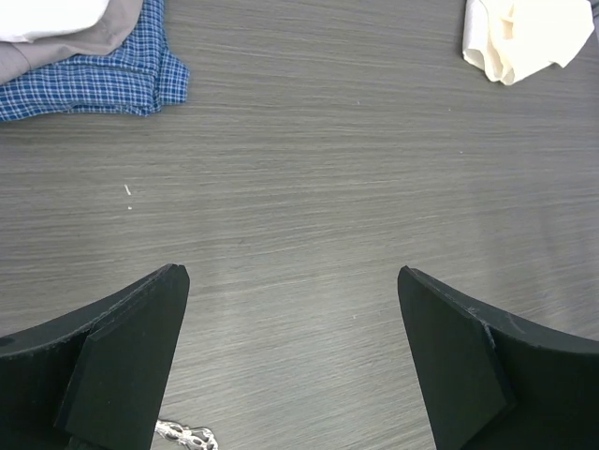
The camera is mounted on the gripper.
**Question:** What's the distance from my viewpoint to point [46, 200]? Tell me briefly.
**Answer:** The depth is 322 millimeters.

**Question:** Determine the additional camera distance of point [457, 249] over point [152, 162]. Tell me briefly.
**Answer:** Point [457, 249] sits 134 millimeters further back.

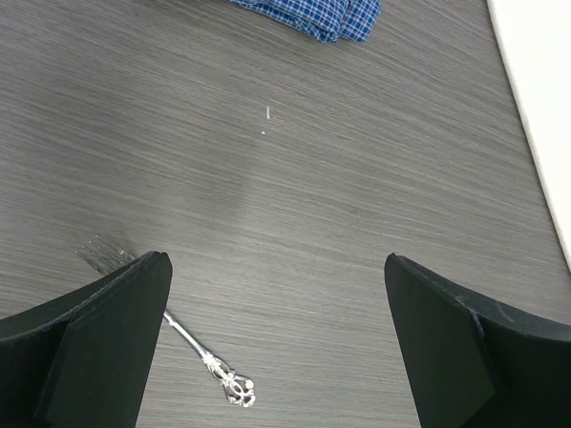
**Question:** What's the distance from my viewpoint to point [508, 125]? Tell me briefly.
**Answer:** The depth is 405 millimeters.

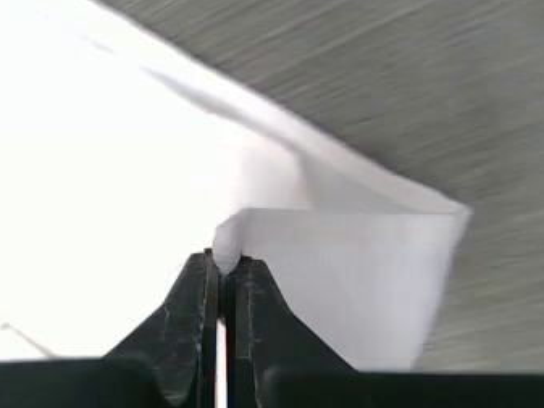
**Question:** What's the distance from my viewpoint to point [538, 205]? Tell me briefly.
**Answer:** The depth is 225 millimeters.

